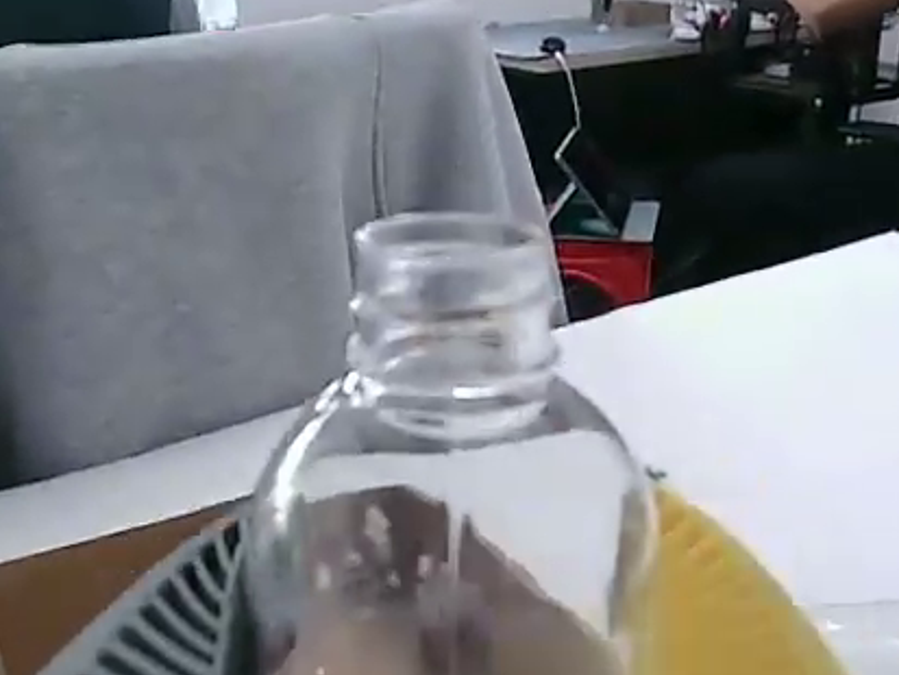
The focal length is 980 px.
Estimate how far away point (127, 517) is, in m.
0.42
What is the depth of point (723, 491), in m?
0.41
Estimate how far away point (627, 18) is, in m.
2.15
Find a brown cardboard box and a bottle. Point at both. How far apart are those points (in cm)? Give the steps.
Brown cardboard box: at (29, 604), depth ~ 32.3 cm
Bottle: at (456, 517), depth ~ 9.7 cm
Difference across the image ~ 14.8 cm
Depth difference = 32.3 - 9.7 = 22.6 cm
Distance = sqrt(difference across the image**2 + depth difference**2) = sqrt(14.8**2 + 22.6**2) = 27.0 cm
